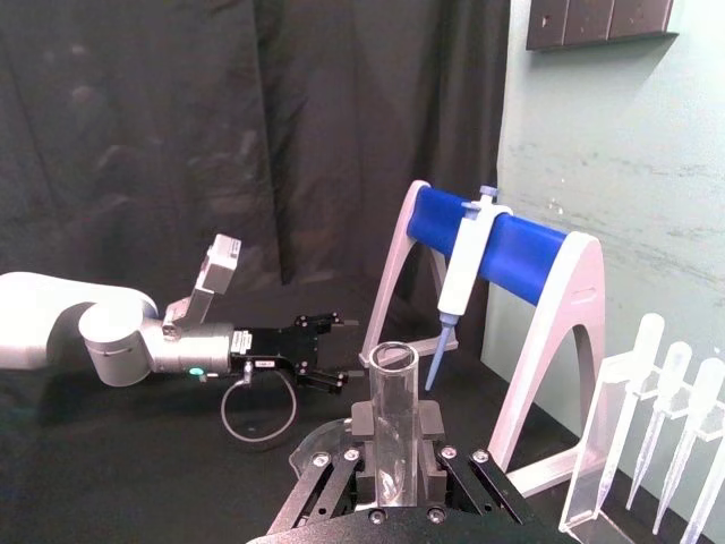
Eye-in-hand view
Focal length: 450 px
What's the camera's distance to the surface at (x=508, y=314)? Use centimetres. A rough figure will do.
108 cm

How far off is the surface at (x=195, y=134) from whoever took this picture? Use centimetres. A rough figure will do.
79 cm

Assess if the surface at (x=706, y=171) is at a larger distance from the camera than the surface at (x=257, y=154).
No

What's the camera-distance offset of the surface at (x=176, y=32) beyond the surface at (x=629, y=392)? Use centimetres. A rough figure will do.
37 cm

I want to know how far the surface at (x=369, y=189) is from the camera. Use centimetres. A rough figure will do.
96 cm

So how far is the surface at (x=629, y=392) from the surface at (x=195, y=134)? Use centimetres. A rough figure will do.
75 cm

Based on this photo, what's the distance between the surface at (x=706, y=171) and the surface at (x=176, y=32)? Use centimetres. A rough figure will do.
83 cm

